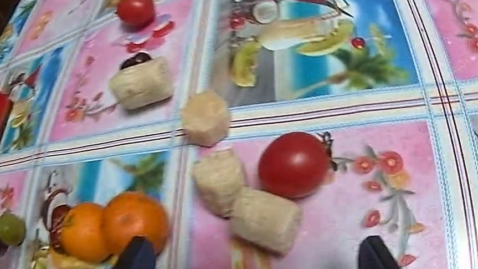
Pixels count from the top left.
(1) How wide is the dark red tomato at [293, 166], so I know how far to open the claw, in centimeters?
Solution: 3.0
